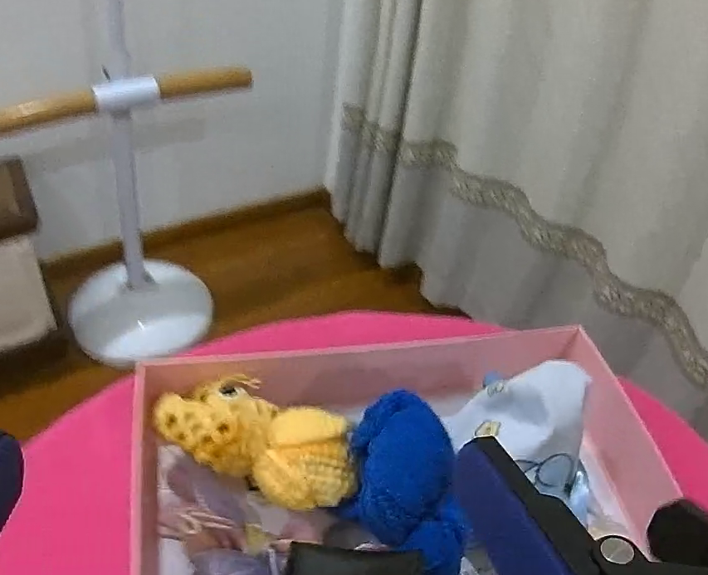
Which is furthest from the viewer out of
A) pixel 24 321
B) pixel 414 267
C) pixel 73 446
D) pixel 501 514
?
pixel 414 267

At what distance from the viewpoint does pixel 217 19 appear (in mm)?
1299

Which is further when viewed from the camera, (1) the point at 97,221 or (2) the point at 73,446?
(1) the point at 97,221

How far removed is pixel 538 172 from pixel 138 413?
1117 millimetres

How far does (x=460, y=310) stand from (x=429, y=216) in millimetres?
295

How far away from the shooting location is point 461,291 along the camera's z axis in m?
1.533

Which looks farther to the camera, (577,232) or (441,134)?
(441,134)

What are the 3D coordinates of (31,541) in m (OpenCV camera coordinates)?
(-0.164, 0.139, 0.216)

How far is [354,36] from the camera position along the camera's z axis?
140.8 centimetres

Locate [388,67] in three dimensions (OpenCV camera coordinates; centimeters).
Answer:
(11.2, -58.5, 132.5)

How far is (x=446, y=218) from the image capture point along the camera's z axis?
141.2cm

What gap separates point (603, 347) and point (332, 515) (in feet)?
3.453

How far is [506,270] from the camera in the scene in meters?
1.341

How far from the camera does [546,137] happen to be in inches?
44.02

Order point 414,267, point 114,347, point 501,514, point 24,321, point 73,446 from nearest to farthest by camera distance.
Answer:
point 501,514, point 73,446, point 24,321, point 114,347, point 414,267

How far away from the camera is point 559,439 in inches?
9.91

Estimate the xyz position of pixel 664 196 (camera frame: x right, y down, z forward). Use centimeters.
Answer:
(62.5, -17.3, 89.1)

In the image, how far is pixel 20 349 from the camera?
1.079 metres

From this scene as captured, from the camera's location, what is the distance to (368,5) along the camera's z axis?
4.331 ft

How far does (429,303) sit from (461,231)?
0.306 metres

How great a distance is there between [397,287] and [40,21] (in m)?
1.278

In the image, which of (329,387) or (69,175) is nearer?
(329,387)

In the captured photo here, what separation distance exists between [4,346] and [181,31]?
956 mm
